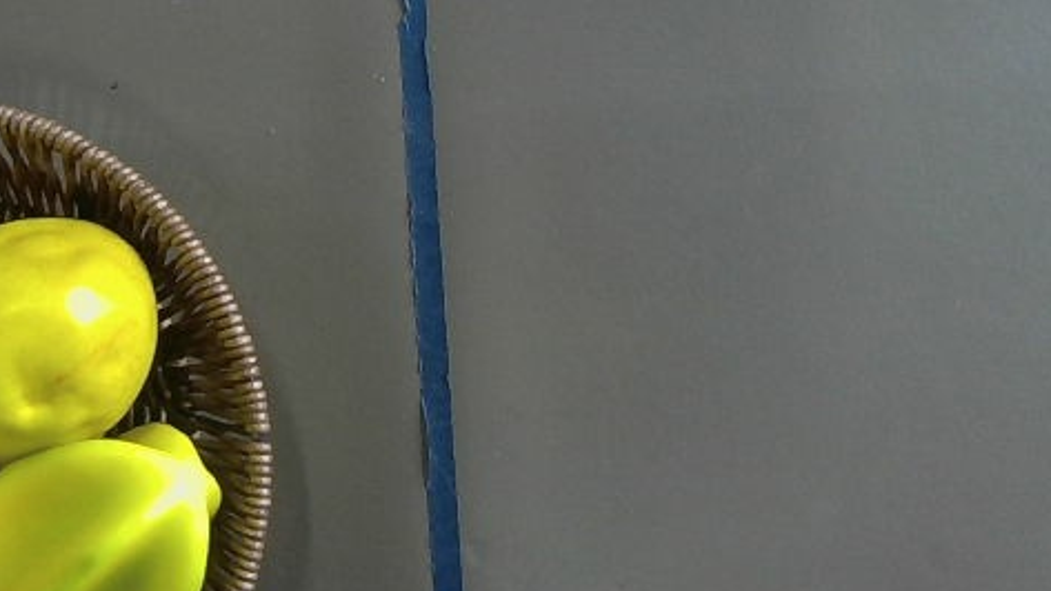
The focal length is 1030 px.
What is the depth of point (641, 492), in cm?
34.4
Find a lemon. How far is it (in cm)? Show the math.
Position in the image: (32, 334)
Edges: (4, 226), (70, 440)
Size in pixels = √((70 − 4)² + (440 − 226)²) = 224 px
Physical size ≈ 6.8 cm
Depth = focal length × physical size ÷ size in pixels = 1030 × 6.8 ÷ 224 = 31.3 cm
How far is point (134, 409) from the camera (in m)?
0.350
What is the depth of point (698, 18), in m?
0.346
